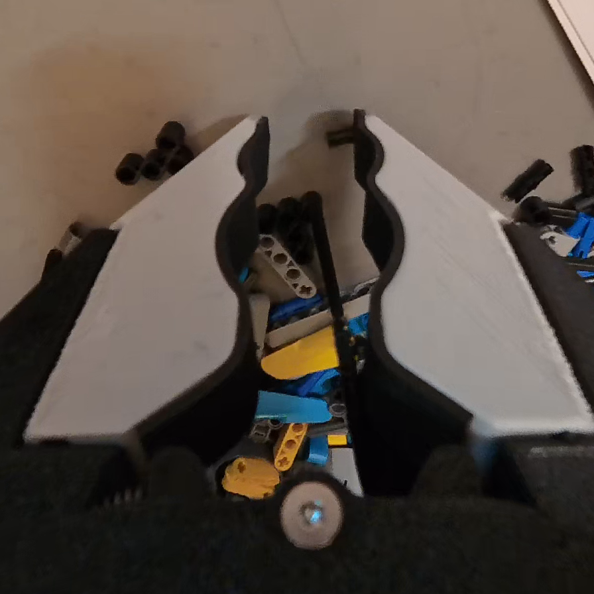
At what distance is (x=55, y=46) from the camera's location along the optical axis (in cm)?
14.3

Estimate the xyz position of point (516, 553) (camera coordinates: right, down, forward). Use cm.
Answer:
(2.0, 2.2, 5.5)

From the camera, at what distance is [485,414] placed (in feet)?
0.224

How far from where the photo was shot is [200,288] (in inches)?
3.32

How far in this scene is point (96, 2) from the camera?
0.439 ft

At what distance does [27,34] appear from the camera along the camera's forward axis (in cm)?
14.1

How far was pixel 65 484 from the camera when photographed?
6.5 cm

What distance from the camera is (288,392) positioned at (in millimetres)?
227

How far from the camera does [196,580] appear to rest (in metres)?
0.055

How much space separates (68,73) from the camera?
0.148 meters
